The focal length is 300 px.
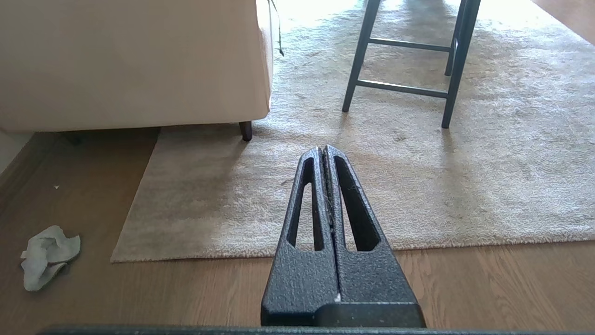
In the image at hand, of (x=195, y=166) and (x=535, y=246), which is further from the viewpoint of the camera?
(x=195, y=166)

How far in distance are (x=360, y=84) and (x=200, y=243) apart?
2.478 feet

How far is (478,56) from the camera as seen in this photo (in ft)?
4.57

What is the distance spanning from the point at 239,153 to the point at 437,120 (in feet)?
2.42

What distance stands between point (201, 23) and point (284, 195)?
0.50m

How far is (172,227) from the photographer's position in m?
0.86

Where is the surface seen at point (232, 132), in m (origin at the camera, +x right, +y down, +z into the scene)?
(-0.244, -0.136, 1.110)

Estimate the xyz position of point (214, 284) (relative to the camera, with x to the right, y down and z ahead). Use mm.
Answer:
(-212, 293, 757)

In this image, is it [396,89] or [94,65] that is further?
[396,89]

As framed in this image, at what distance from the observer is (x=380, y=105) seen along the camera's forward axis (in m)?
1.18

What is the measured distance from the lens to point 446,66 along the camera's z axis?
1.27 metres

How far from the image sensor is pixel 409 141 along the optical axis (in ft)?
3.43

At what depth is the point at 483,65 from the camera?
1.34m

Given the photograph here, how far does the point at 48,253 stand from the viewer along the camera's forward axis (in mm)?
778

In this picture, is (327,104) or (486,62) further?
(486,62)

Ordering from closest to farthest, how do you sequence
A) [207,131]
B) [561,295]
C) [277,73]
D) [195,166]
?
[561,295] → [195,166] → [207,131] → [277,73]

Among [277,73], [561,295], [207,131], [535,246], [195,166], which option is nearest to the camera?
[561,295]

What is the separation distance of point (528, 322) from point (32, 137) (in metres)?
1.56

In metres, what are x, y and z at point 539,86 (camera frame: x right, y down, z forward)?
(1.003, -0.342, 1.232)

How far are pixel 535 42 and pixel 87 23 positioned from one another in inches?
72.69

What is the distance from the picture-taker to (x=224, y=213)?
0.88m

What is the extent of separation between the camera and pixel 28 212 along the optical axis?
92.0 centimetres

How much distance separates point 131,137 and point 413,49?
4.305 ft
